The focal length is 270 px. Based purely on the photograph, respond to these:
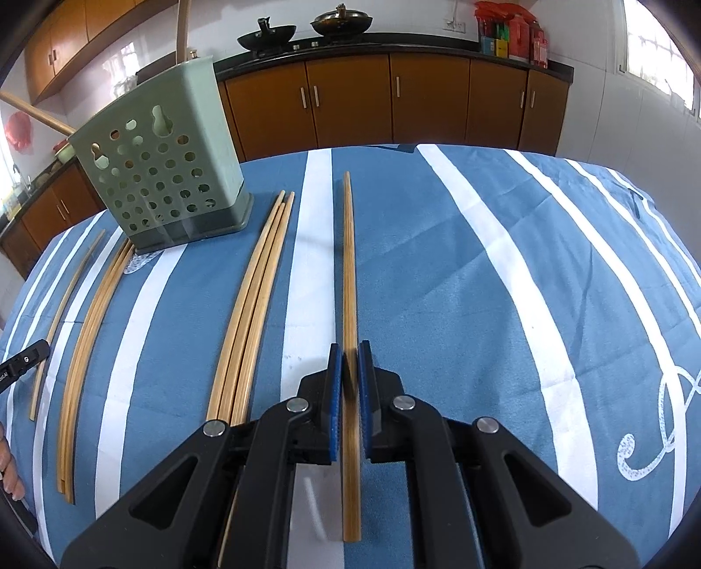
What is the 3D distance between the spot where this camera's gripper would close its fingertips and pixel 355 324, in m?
0.02

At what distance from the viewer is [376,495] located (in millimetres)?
86

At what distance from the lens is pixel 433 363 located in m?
0.12

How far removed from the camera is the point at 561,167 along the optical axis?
274 mm

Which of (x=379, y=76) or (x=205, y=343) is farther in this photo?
(x=379, y=76)

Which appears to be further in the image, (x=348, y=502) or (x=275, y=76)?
(x=275, y=76)

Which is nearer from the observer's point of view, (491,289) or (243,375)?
(243,375)

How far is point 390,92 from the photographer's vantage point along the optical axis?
1.02m

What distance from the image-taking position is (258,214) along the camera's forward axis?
8.60 inches

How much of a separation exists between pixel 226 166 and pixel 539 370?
0.803 ft

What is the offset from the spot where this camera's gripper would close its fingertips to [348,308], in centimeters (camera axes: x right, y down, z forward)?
(-0.2, -2.3, 1.8)

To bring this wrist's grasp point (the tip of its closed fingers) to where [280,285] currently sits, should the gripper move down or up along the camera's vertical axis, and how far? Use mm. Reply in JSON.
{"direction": "up", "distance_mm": 36}

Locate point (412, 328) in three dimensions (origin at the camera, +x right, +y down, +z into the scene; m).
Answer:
(0.032, 0.023, 0.138)

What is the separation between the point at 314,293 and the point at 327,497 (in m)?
0.11

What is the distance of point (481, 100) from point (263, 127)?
1.11 m

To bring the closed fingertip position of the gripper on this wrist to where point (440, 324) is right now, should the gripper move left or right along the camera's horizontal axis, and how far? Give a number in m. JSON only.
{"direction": "right", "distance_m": 0.046}

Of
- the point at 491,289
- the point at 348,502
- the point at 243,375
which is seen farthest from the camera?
the point at 491,289

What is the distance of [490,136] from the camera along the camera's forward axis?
3.960 feet

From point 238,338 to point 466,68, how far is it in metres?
1.47

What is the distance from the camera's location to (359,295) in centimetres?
15.5

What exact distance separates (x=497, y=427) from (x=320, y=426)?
0.05 m

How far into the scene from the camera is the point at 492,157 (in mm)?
277

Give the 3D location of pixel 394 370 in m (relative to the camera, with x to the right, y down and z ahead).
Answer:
(0.021, 0.041, 0.124)

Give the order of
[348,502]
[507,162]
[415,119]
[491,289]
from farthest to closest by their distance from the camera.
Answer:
[415,119]
[507,162]
[491,289]
[348,502]

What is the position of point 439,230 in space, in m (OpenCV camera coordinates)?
(0.064, -0.039, 0.187)

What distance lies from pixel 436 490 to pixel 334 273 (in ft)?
0.45

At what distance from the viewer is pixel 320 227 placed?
19.8cm
